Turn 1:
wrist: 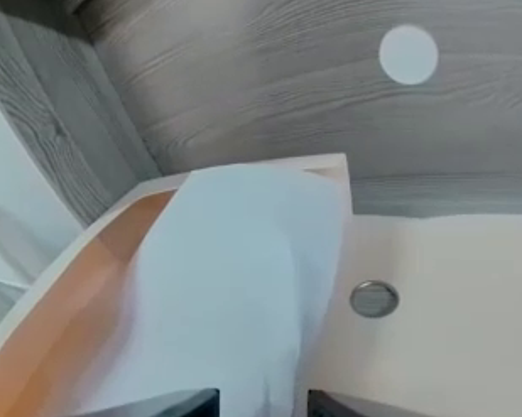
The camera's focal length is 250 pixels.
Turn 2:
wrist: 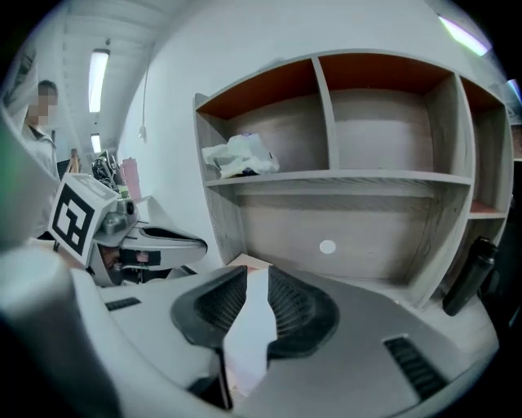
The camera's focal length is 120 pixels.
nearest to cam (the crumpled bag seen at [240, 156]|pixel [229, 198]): crumpled bag seen at [240, 156]
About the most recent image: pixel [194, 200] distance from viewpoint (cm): 59.9
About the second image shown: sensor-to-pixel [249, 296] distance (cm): 32.3
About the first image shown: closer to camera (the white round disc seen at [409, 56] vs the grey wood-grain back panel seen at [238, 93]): white round disc
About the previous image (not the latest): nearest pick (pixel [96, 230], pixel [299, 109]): pixel [96, 230]
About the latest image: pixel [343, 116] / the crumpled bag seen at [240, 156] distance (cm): 27.0
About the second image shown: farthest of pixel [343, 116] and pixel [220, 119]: pixel [220, 119]
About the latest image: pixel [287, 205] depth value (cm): 36.4
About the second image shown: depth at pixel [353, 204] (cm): 27.4
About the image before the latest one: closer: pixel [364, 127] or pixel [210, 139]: pixel [364, 127]
